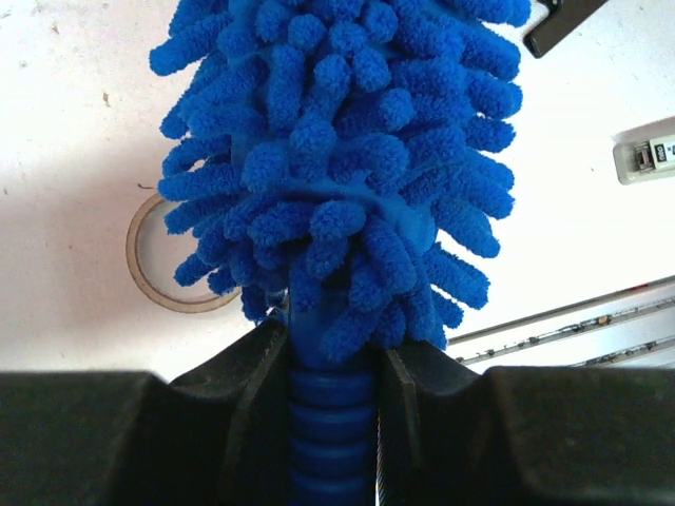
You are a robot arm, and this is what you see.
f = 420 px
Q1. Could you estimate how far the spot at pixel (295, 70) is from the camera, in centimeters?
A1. 9.3 cm.

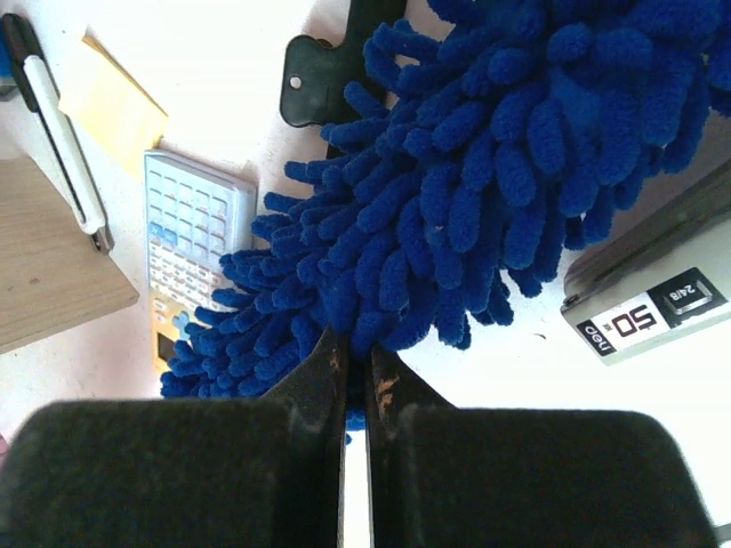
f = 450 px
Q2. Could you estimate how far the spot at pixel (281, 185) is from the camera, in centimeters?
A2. 23.5 cm.

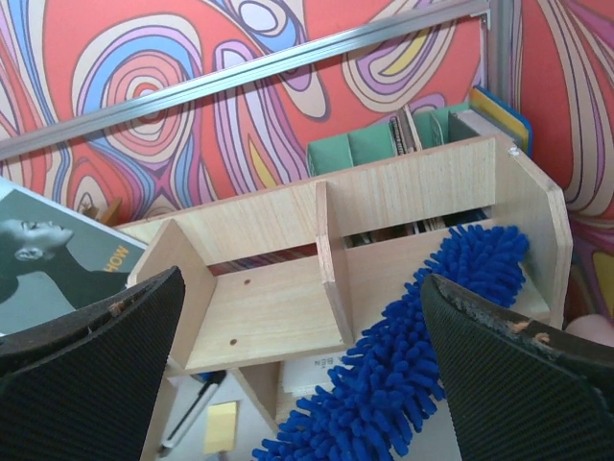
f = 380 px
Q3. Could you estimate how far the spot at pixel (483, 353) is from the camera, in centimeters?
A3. 9.9 cm.

